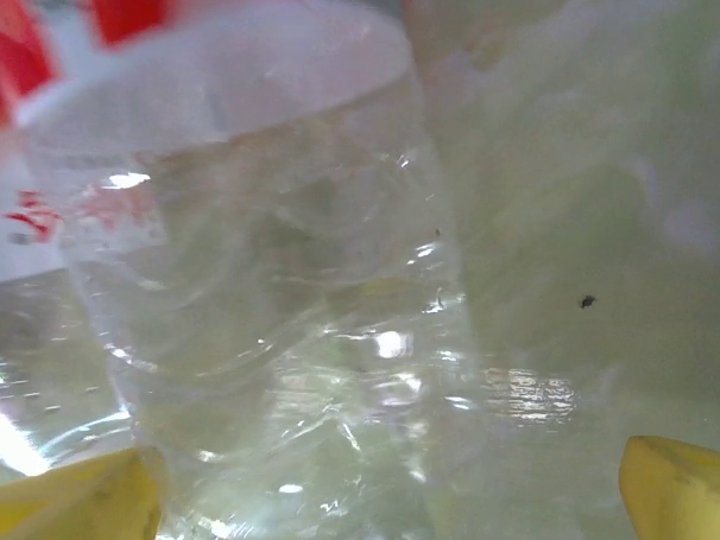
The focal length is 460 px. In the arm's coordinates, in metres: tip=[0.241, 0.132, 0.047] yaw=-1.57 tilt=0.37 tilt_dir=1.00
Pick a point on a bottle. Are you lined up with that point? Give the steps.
Bottle: pixel (239, 170)
Where the gripper would land: (430, 390)
Error right in the picture ≈ -0.051 m
Error up in the picture ≈ 0.059 m
Picture right, in the arm's axes = (cos(yaw), sin(yaw)) = (cos(-1.57), sin(-1.57)) = (0.001, -1.000)
Picture up, in the arm's axes = (-sin(yaw), cos(yaw)) = (1.000, 0.001)
Move = error right * picture right + error up * picture up = -0.051 * (0.001, -1.000) + 0.059 * (1.000, 0.001) = (0.059, 0.051) m
Goal = tip + move = (0.241, 0.132) + (0.059, 0.051) = (0.300, 0.183) m
Distance to move = sqrt(0.059^2 + 0.051^2) = 0.078 m
Lined up (within 0.02 m)? 0.078 >= 0.02, so no
